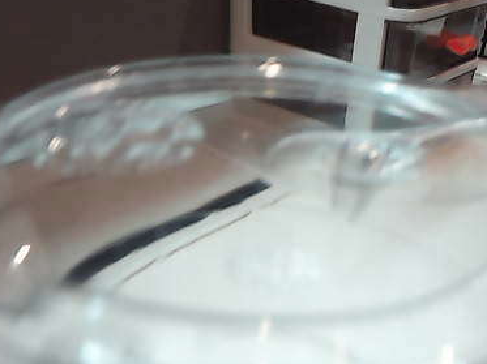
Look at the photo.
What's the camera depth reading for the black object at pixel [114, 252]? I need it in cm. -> It's 31.6 centimetres away.
